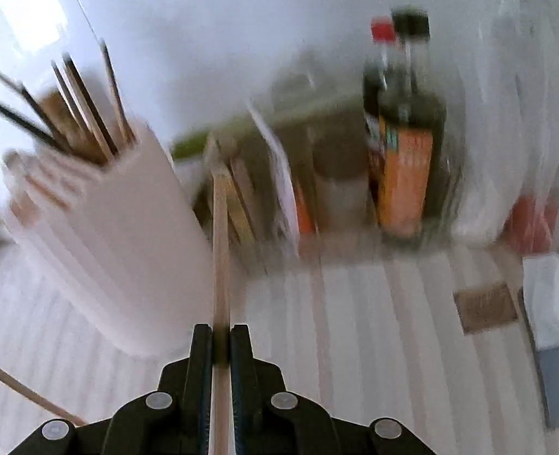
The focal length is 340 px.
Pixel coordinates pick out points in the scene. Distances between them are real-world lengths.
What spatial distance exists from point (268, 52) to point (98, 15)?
0.170m

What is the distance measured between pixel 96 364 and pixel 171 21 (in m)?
0.364

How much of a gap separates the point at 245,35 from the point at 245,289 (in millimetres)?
257

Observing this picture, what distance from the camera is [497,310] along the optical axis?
28.8 centimetres

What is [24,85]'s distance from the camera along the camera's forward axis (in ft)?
0.908

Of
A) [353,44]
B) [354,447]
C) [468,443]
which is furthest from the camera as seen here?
[353,44]

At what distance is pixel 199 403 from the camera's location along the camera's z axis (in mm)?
72

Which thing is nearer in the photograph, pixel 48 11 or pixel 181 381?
pixel 181 381

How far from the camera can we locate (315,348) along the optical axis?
11.70 inches

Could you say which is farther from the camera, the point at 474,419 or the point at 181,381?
the point at 474,419

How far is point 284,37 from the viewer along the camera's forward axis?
283 mm

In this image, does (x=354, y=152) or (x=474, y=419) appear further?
(x=354, y=152)

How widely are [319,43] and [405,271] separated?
0.797 feet

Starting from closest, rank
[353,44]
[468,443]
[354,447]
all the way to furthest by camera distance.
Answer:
[354,447], [468,443], [353,44]

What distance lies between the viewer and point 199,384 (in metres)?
0.078

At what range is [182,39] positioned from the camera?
27.6 centimetres

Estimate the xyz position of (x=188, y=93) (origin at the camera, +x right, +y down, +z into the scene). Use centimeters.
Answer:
(-9.0, -14.0, 32.0)

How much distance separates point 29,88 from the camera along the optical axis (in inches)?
11.07

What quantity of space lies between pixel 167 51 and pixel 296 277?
0.870 feet

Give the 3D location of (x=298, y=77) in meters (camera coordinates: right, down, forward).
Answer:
(0.023, -0.148, 0.312)

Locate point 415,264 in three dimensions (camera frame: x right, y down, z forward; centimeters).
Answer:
(14.8, 3.7, 34.0)

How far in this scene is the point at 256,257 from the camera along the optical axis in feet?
1.224

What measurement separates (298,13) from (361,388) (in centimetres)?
33.7
